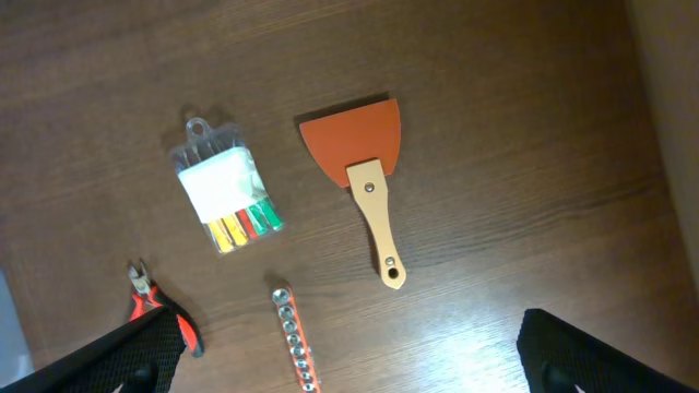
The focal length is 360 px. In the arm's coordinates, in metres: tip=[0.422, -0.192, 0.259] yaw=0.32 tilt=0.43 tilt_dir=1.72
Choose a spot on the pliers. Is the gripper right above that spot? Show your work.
Pliers: pixel (149, 296)
Going straight down, the gripper lands at: (327, 229)
Error right in the image ≈ -0.173 m
Error up in the image ≈ -0.065 m
Image right, in the arm's axes = (cos(yaw), sin(yaw)) = (cos(0.32), sin(0.32)) = (0.949, 0.315)
Image up, in the arm's axes = (-sin(yaw), cos(yaw)) = (-0.315, 0.949)
Move = error right × image right + error up × image up = -0.173 × (0.949, 0.315) + (-0.065) × (-0.315, 0.949) = (-0.144, -0.116) m
Goal = tip + move = (0.422, -0.192) + (-0.144, -0.116) = (0.278, -0.308) m
Distance to move = √((-0.144)² + (-0.116)²) = 0.185 m
Lined up (within 0.02 m)? 0.185 ≥ 0.02, so no
